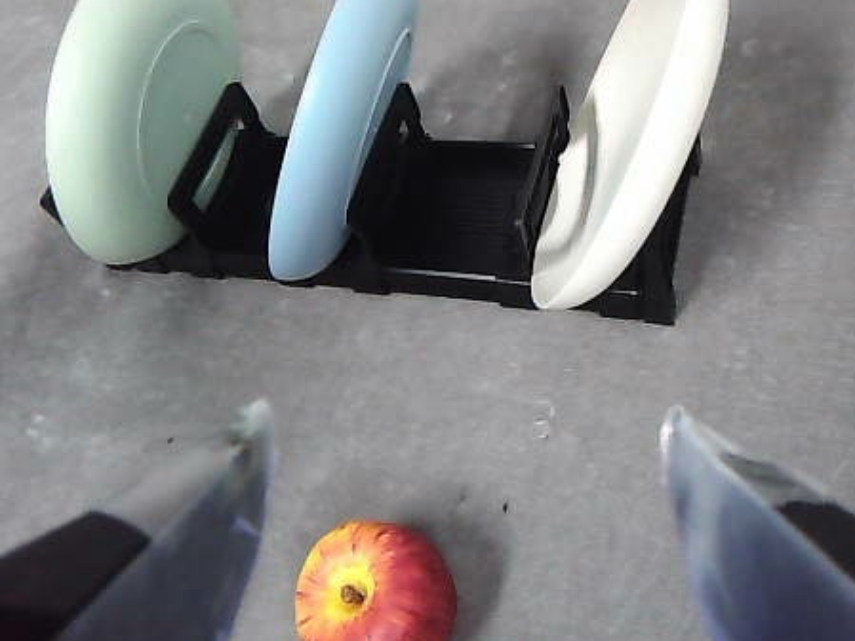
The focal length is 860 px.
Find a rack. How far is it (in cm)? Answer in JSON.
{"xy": [457, 221], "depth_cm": 54.7}
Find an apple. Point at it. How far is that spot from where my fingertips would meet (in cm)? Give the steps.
Where the fingertips would meet: at (471, 432), depth ≈ 13.4 cm
Apple: at (376, 602), depth ≈ 37.2 cm
Forward = object depth - fingertip depth = 37.2 - 13.4 = 23.8 cm
Right of the fingertips ≈ -4.1 cm
Down from the fingertips ≈ 11.9 cm
Straight-line distance = √(forward² + right² + down²) = √(23.8² + (-4.1)² + 11.9²) = 26.9 cm
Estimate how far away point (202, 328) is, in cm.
56.0
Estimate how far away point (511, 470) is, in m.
0.452
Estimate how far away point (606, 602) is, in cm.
40.4
